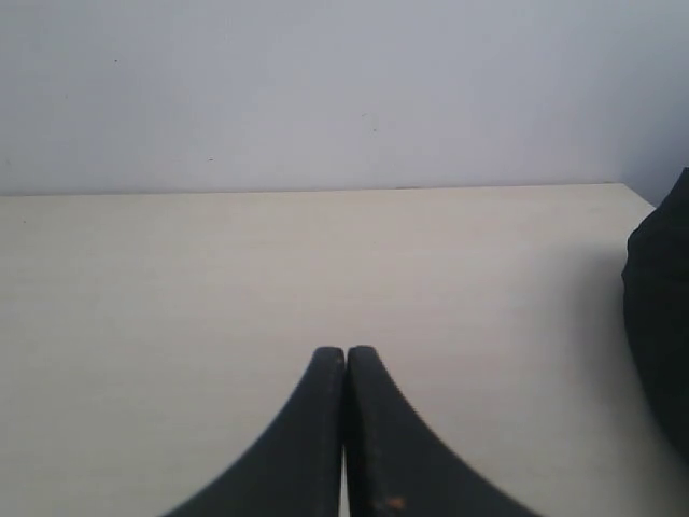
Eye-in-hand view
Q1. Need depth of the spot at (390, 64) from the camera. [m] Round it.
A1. 0.61 m

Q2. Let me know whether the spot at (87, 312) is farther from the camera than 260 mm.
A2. yep

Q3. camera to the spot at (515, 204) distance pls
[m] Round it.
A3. 0.68 m

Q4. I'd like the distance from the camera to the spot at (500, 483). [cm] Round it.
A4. 33 cm

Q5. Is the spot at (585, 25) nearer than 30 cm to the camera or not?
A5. nope

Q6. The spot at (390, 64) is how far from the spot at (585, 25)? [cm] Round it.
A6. 22 cm

